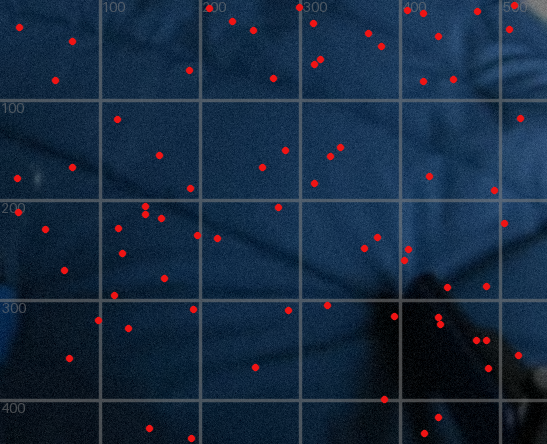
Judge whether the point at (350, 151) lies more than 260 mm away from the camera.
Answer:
Nope.
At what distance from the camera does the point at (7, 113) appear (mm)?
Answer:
129
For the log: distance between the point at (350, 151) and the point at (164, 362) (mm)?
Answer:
73
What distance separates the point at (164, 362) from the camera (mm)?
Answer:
101
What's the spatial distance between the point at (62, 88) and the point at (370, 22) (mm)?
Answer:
112
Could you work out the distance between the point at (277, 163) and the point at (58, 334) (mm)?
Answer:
71
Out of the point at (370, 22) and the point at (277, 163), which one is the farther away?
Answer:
point at (370, 22)
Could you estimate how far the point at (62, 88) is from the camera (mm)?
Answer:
130
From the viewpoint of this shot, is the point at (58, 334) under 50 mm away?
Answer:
Nope.
